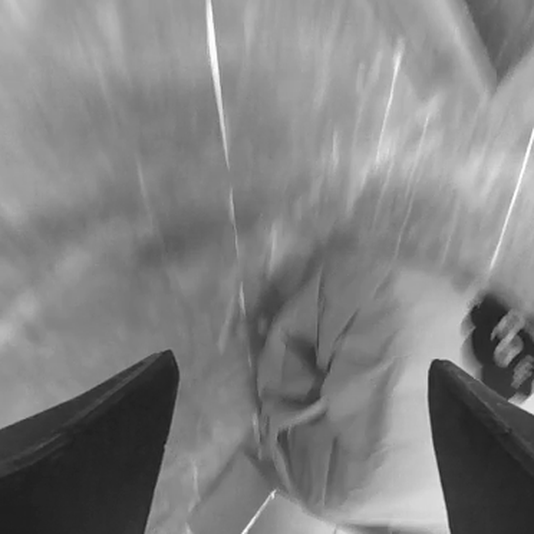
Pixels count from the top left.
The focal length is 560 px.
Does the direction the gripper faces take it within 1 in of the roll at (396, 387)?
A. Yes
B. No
B.

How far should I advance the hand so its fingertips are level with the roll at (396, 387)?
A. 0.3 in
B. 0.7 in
B.

